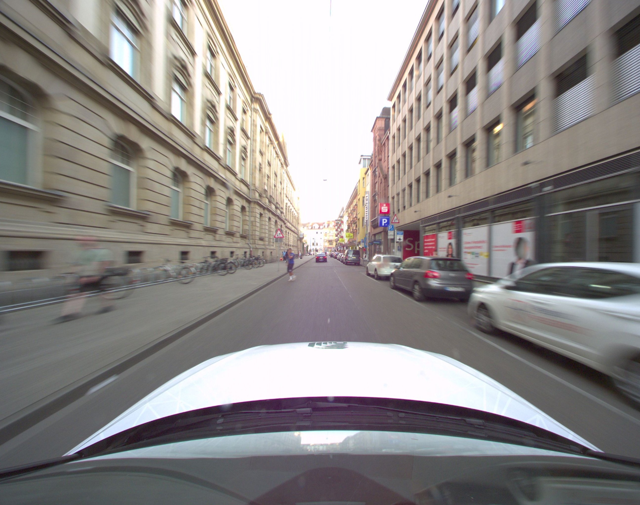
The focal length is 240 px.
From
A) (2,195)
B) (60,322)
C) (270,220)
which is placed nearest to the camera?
(60,322)

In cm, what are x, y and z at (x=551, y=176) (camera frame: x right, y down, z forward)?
(777, -253, 818)

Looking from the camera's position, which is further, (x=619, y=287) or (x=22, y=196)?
(x=22, y=196)

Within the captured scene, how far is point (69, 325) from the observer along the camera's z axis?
14.4 feet

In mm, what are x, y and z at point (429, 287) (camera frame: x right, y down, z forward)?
(3074, 1065, 7034)

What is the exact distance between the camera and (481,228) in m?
11.8

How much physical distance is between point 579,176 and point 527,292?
6.45 m

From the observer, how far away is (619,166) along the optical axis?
6.36m

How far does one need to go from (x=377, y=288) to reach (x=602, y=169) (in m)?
7.50

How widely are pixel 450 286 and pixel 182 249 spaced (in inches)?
486

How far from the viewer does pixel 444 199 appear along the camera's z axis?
1528 cm

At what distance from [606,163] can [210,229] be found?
1801 centimetres

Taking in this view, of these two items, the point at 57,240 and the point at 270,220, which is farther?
the point at 270,220

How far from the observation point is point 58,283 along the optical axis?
6.31 meters

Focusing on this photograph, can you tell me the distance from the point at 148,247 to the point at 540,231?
15.1 meters

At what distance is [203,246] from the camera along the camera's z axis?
48.1 ft

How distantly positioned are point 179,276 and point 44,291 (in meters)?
4.40

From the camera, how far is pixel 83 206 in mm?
7510

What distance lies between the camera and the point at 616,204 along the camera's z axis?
21.0 ft

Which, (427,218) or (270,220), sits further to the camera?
(270,220)

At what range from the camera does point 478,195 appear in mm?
11911

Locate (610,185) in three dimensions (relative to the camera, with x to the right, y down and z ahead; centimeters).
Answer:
(889, -203, 744)

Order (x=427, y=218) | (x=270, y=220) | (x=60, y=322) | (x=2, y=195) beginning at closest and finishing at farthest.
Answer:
(x=60, y=322) < (x=2, y=195) < (x=427, y=218) < (x=270, y=220)
